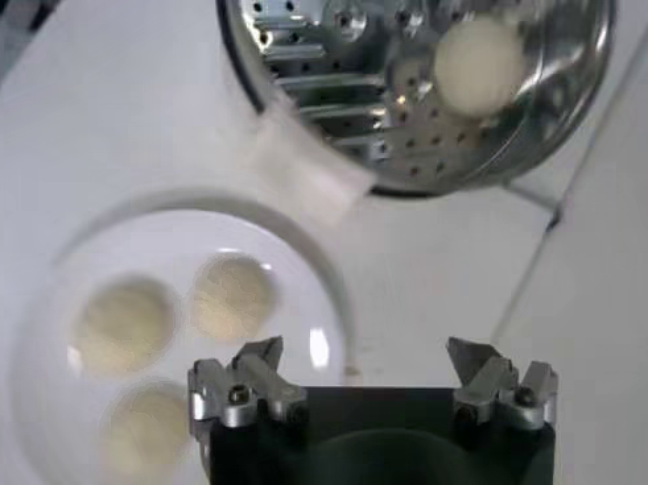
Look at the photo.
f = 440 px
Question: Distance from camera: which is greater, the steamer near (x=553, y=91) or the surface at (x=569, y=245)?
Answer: Comparing the steamer near (x=553, y=91) with the surface at (x=569, y=245), the object at greater depth is the surface at (x=569, y=245).

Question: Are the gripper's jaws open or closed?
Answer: The gripper's jaws are open, with a wide gap between them.

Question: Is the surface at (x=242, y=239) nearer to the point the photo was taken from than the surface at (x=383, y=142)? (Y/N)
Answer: N

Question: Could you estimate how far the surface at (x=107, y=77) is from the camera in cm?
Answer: From the viewpoint of this photo, the surface at (x=107, y=77) is 43.9 cm away.

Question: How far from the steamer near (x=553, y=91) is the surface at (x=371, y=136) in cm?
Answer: The 3D distance between the surface at (x=371, y=136) and the steamer near (x=553, y=91) comes to 14.6 cm.

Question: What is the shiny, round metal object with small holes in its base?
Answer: A steamer

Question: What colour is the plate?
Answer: White

